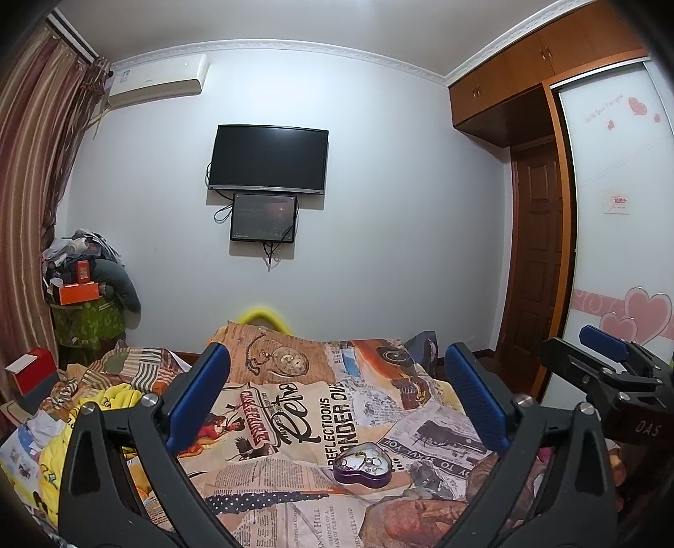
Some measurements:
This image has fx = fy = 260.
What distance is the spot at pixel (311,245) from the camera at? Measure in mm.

Depth: 1634 mm.

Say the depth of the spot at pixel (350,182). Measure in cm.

164.5 cm or so.

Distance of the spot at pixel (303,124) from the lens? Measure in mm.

About 1525 mm from the camera.

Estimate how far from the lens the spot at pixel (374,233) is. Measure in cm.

Roughly 172.3 cm from the viewpoint.

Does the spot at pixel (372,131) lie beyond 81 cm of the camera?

Yes

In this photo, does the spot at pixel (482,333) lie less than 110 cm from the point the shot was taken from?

No

